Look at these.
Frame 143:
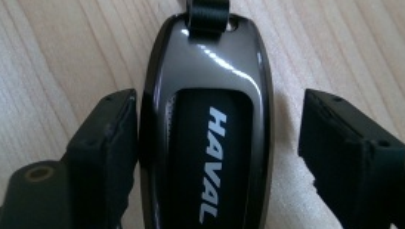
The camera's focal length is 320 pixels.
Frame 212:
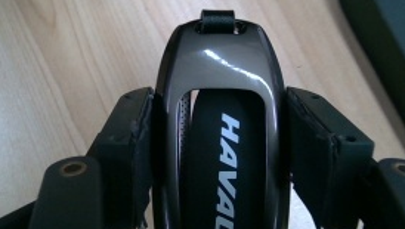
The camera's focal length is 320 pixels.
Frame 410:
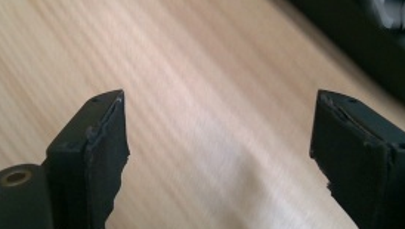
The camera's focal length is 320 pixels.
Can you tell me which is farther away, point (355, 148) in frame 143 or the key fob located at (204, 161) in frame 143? the key fob located at (204, 161) in frame 143
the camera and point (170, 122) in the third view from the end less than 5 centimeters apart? no
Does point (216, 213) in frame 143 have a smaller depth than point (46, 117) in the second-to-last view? yes
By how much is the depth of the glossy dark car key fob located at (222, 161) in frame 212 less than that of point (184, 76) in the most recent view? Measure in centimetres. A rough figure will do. 6 centimeters
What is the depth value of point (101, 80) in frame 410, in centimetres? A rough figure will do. 15 centimeters
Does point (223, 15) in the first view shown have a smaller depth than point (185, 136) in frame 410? yes
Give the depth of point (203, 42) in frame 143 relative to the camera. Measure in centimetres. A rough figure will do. 8 centimeters
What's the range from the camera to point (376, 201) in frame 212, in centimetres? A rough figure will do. 7 centimeters
